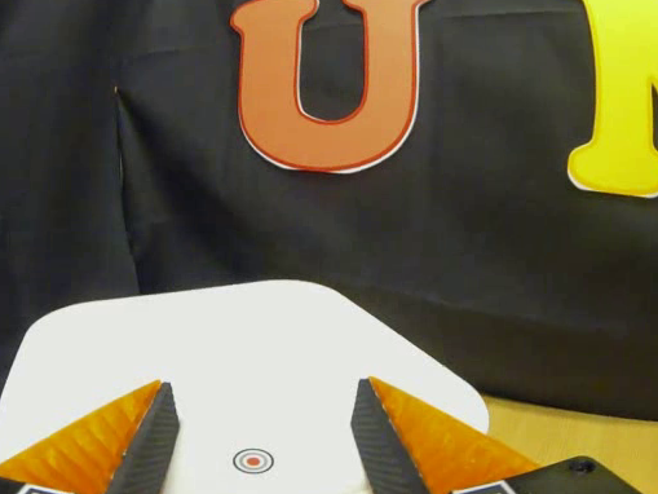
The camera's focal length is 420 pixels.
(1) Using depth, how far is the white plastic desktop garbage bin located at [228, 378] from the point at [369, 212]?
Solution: I'd say 331 millimeters.
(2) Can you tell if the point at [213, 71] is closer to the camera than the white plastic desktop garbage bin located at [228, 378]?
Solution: no
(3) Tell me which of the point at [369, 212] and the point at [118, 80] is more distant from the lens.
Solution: The point at [118, 80] is further away.
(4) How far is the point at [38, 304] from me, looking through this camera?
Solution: I'd estimate 648 millimeters.
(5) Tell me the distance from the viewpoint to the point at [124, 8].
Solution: Around 571 millimeters.
